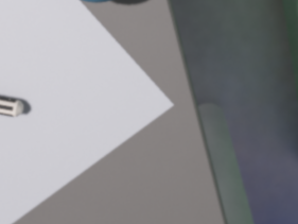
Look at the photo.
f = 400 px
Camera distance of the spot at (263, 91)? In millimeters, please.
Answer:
999 millimeters
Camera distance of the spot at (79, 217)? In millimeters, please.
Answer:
384 millimeters
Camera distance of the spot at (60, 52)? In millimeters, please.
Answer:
310 millimeters
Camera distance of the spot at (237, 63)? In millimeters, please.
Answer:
968 millimeters
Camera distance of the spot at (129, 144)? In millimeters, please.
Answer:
345 millimeters
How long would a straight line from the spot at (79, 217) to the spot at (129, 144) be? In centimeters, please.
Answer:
9.3 centimeters
